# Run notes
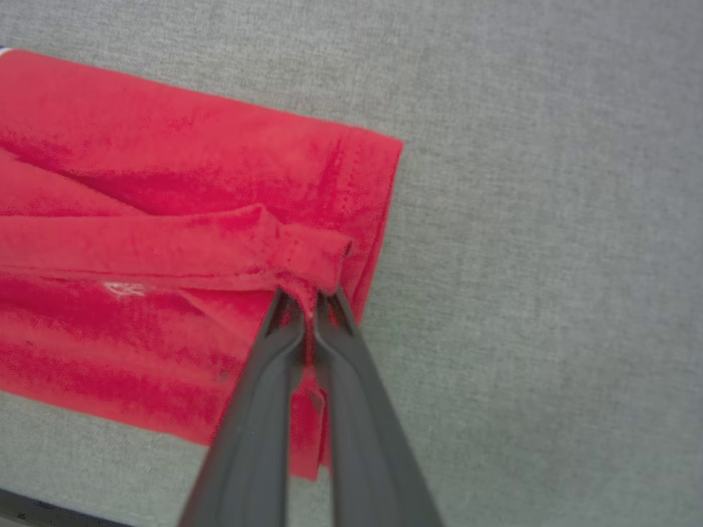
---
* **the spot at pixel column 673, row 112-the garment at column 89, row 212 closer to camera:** the garment at column 89, row 212
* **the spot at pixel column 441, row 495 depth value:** 0.14m
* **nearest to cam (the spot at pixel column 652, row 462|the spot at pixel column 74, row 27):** the spot at pixel column 74, row 27
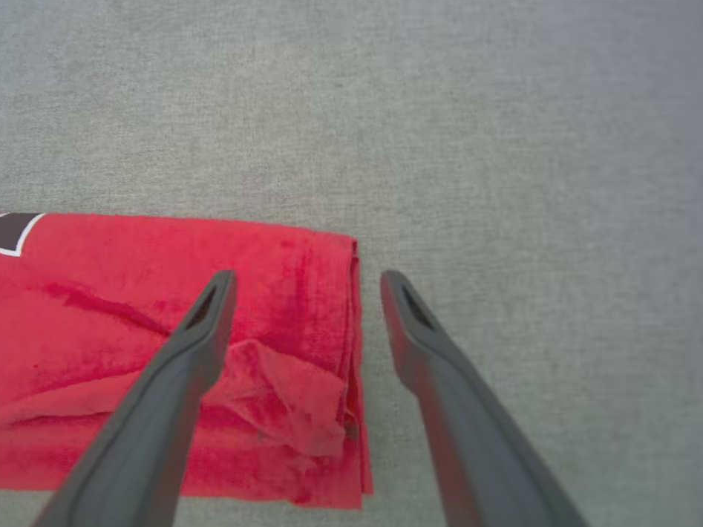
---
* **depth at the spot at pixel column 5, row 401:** 0.13m
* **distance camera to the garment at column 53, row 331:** 0.14m
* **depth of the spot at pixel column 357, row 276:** 0.16m
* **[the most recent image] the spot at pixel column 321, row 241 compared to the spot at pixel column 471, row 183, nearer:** the spot at pixel column 321, row 241
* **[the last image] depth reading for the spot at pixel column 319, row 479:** 0.14m
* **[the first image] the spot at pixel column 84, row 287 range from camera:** 0.12m
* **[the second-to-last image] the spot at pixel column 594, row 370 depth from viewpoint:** 0.15m
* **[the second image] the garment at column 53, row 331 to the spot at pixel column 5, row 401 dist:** 0.04m
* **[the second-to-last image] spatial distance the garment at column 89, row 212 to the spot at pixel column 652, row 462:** 0.23m
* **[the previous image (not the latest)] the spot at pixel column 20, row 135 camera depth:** 0.11m
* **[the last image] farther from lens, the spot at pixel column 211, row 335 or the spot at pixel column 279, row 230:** the spot at pixel column 279, row 230
